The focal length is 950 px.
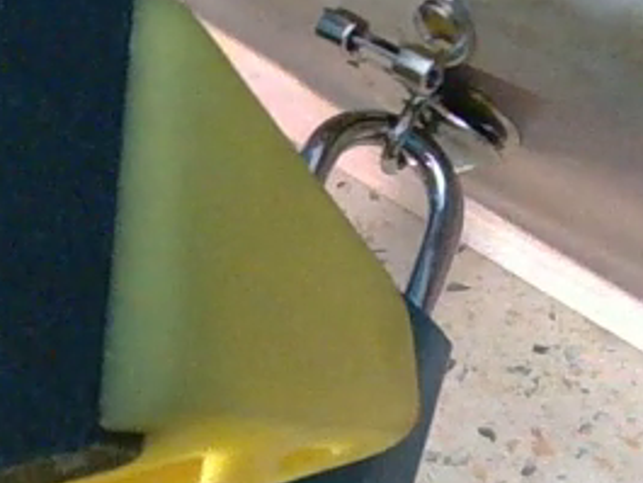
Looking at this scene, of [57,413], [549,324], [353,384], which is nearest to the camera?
[57,413]

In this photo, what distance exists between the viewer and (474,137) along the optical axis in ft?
0.36

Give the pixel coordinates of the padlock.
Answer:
(394, 462)

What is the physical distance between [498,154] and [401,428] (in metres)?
0.05

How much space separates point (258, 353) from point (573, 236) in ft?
0.24

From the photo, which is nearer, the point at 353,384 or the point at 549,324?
the point at 353,384

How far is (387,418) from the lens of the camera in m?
0.08

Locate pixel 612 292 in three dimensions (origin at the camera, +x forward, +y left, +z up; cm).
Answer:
(13.4, -4.0, -0.7)

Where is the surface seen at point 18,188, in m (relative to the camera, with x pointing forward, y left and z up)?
(0.057, 0.019, 0.003)

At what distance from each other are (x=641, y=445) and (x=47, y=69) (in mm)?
111

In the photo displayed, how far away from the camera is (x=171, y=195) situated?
6.0 cm

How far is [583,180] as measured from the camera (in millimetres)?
109

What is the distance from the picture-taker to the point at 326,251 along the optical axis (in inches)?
2.93

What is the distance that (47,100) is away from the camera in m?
0.06

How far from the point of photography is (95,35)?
0.07 m

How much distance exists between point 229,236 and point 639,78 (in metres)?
0.04

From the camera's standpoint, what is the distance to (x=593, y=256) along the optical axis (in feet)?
0.42

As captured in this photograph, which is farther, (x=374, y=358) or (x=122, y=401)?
(x=374, y=358)
